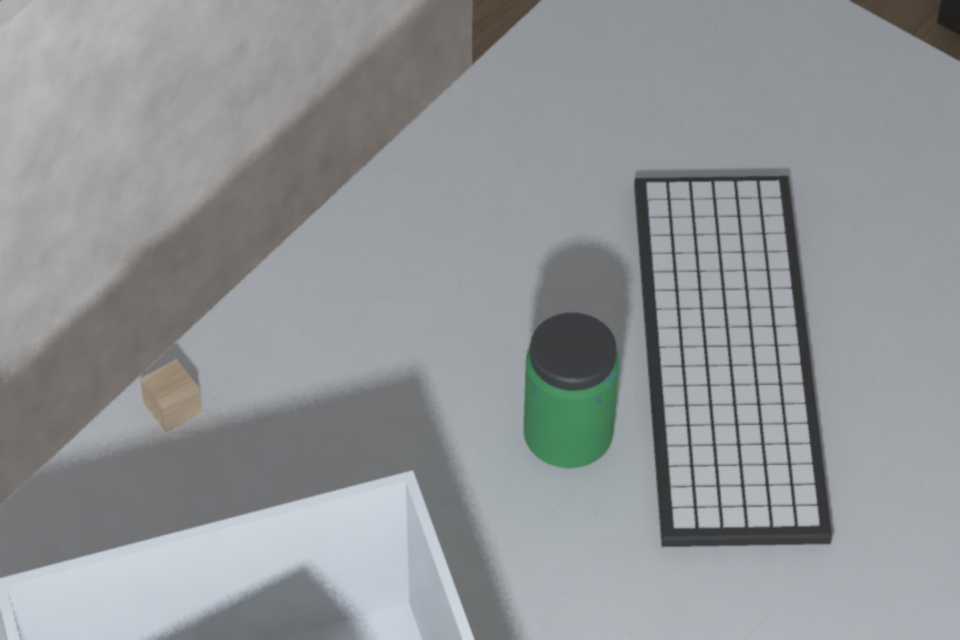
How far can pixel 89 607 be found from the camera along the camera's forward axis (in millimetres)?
1895

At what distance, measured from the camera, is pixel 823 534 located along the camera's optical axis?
6.741ft

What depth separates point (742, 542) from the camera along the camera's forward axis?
2.058m

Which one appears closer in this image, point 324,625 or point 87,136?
point 324,625

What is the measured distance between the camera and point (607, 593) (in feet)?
6.687

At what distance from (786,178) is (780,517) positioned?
34.0cm

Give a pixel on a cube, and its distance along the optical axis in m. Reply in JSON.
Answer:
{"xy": [171, 395], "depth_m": 2.103}

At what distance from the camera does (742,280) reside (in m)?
2.195

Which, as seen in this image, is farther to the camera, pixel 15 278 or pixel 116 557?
pixel 15 278

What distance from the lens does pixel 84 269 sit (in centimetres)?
245.4

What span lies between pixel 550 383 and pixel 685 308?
20.6 centimetres

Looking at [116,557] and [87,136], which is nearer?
[116,557]

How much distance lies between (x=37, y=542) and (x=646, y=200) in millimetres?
580

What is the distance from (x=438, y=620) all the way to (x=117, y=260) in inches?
28.19

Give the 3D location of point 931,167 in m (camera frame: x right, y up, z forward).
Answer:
(0.384, 0.130, 2.290)

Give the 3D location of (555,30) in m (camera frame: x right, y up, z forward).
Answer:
(0.067, 0.256, 2.381)

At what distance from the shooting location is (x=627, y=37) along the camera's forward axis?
7.798 feet

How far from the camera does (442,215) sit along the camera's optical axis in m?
2.255
